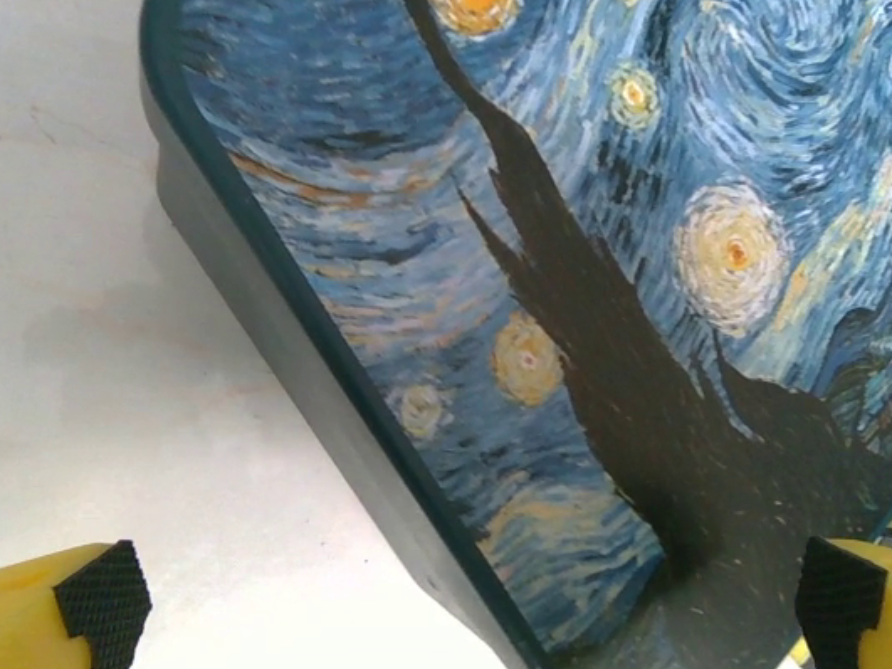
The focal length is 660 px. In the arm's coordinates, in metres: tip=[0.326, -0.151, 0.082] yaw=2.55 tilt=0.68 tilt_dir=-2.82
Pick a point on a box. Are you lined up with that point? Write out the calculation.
Box: pixel (624, 264)
Spot straight below the gripper: (468, 572)
Error right in the image ≈ 0.020 m
Error up in the image ≈ 0.044 m
Image right, in the arm's axes = (cos(yaw), sin(yaw)) = (cos(2.55), sin(2.55)) = (-0.830, 0.558)
Image up, in the arm's axes = (-sin(yaw), cos(yaw)) = (-0.558, -0.830)
Move = error right · image right + error up · image up = 0.020 · (-0.830, 0.558) + 0.044 · (-0.558, -0.830) = (-0.041, -0.025) m
Target = tip + move = (0.326, -0.151) + (-0.041, -0.025) = (0.285, -0.176) m
Length of the move = √((-0.041)² + (-0.025)²) = 0.048 m
Lined up (within 0.02 m)? 0.048 ≥ 0.02, so no
